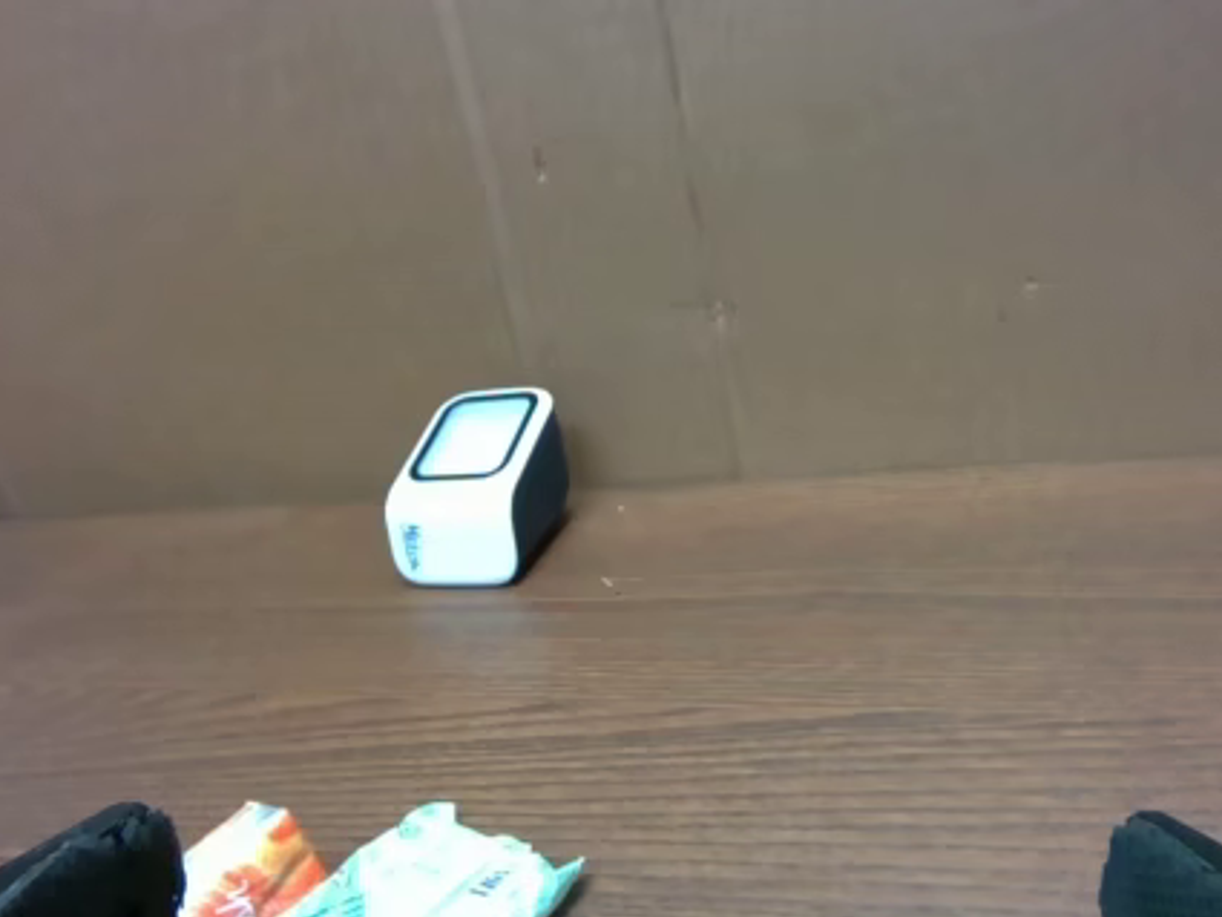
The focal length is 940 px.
Which horizontal direction in the frame leads the small orange packet to the small white box-shaped scanner?
right
At a 0.2 metres opening, is the small white box-shaped scanner too wide for the gripper fingers? Reply YES or NO.
NO
Answer up or down. In the frame, which way is the small white box-shaped scanner from the small orange packet?
up
Which way, closer to the camera or farther from it, must the small orange packet be carried to arrive at the small white box-shaped scanner?
farther
